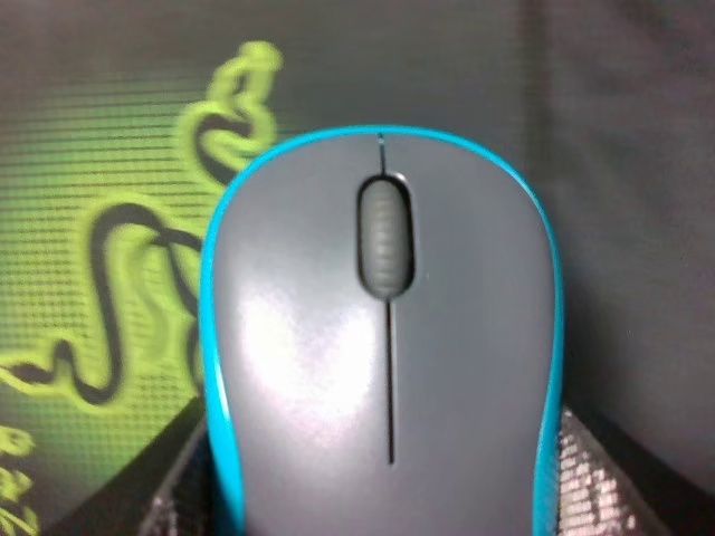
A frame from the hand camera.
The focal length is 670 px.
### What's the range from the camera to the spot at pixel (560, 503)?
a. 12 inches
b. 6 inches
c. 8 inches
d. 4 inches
d

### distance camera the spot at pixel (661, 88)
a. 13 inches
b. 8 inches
b

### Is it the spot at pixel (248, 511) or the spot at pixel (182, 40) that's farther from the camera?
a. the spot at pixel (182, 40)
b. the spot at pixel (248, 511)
a

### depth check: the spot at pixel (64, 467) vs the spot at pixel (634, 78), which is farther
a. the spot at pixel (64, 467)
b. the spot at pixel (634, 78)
a

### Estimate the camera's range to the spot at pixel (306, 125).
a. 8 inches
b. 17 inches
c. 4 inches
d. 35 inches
a

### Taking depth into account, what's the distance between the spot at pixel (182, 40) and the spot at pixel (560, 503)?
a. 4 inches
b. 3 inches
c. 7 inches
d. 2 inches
c

